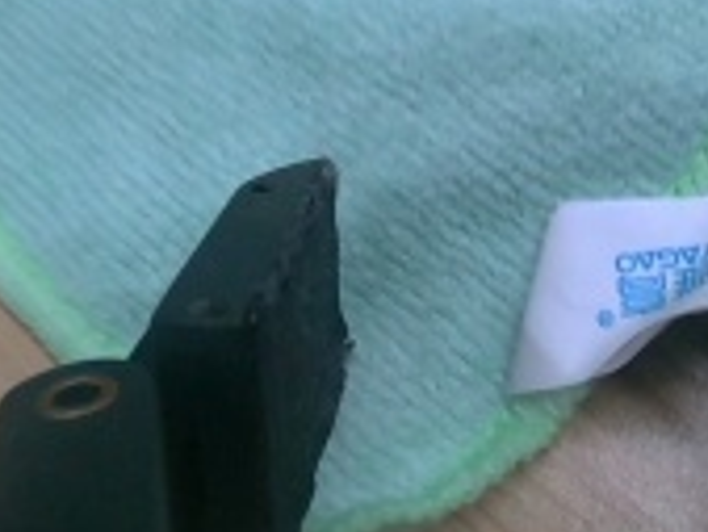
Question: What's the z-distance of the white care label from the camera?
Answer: 9.2 centimeters

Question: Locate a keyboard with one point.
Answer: can't see any keyboard

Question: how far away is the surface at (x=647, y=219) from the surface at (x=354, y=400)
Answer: 3.7 centimeters

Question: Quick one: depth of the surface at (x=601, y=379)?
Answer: 10.2 centimeters

